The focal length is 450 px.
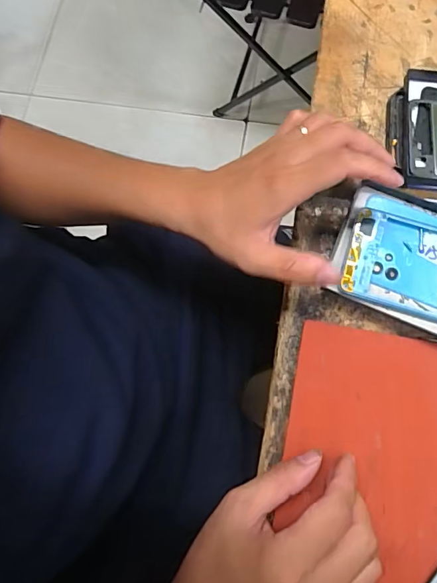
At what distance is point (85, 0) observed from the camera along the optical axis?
117.0cm

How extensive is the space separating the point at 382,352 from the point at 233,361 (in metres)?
0.287

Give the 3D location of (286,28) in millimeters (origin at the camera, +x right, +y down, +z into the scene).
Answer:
(181, -703, 1073)

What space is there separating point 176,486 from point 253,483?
0.673 ft

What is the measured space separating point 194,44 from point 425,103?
3.221ft

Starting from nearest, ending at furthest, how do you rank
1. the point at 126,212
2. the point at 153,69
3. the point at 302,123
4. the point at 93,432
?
the point at 302,123 → the point at 126,212 → the point at 93,432 → the point at 153,69

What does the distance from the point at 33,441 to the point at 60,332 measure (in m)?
0.076

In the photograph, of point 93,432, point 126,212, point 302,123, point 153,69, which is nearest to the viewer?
point 302,123

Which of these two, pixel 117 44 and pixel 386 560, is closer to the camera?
pixel 386 560

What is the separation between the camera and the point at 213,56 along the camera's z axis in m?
1.132

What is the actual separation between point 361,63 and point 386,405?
0.302 metres

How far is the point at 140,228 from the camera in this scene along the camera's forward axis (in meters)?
0.551

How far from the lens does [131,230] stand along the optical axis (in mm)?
551

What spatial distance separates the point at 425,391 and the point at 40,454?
11.12 inches

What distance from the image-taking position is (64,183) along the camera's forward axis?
38.0 centimetres

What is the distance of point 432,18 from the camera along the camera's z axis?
0.375 m

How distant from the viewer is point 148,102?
116.3cm

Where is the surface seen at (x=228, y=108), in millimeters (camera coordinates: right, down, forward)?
(30, -470, 1081)

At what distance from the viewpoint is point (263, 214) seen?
0.307 m

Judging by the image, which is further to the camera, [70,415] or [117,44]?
[117,44]

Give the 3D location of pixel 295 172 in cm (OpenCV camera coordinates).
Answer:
(5.4, -8.4, 29.4)

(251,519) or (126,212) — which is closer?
(251,519)

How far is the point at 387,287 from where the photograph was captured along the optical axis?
343mm
